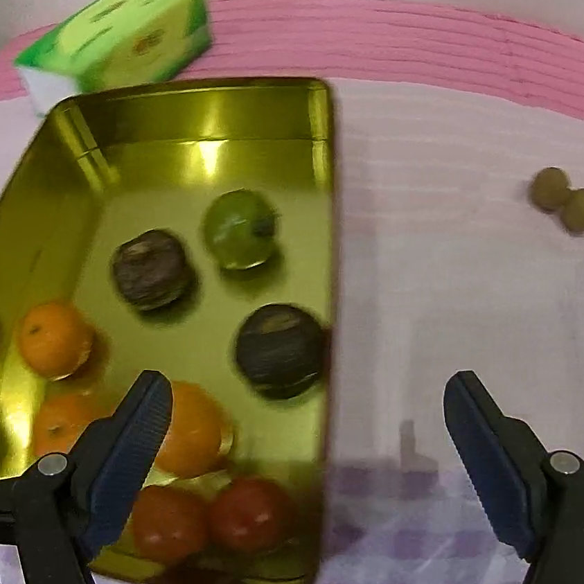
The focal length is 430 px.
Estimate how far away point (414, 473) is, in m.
0.161
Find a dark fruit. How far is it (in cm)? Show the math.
Pixel: (150, 269)
Edge pixels: (135, 237), (168, 303)
Size in the image = √((168 − 135)² + (303 − 237)²) = 74 px
True size ≈ 3.5 cm
Depth = focal length × true size ÷ size in the image = 430 × 3.5 ÷ 74 = 20.3 cm
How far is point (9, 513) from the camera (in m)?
0.058
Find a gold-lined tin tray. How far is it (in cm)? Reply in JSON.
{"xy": [116, 165], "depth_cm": 25.1}
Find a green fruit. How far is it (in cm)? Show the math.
Pixel: (239, 225)
Edge pixels: (239, 190), (239, 269)
Size in the image = 269 − 190 = 79 px
True size ≈ 3.7 cm
Depth = focal length × true size ÷ size in the image = 430 × 3.7 ÷ 79 = 20.1 cm
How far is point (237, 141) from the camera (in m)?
0.255
